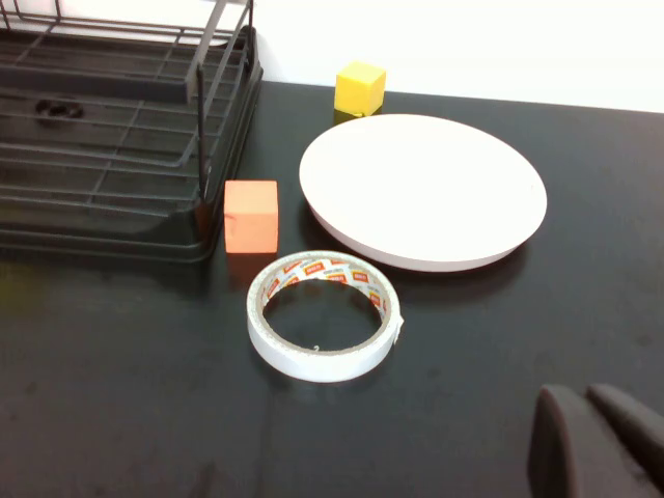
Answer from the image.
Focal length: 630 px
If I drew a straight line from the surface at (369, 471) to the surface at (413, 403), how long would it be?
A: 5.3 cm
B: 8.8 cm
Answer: A: 5.3 cm
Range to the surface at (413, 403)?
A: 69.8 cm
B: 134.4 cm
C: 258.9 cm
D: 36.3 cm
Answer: D: 36.3 cm
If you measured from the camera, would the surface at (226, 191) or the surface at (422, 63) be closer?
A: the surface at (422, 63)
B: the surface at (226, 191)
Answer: B: the surface at (226, 191)
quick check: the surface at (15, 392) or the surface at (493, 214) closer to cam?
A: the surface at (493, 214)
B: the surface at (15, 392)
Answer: B: the surface at (15, 392)
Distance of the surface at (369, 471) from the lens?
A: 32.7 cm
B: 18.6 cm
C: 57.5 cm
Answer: A: 32.7 cm
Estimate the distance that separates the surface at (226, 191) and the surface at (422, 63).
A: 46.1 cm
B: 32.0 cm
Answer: B: 32.0 cm
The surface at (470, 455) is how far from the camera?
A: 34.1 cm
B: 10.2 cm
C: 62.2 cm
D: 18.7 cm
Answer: A: 34.1 cm
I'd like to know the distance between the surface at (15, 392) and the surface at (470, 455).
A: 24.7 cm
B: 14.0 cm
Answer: A: 24.7 cm
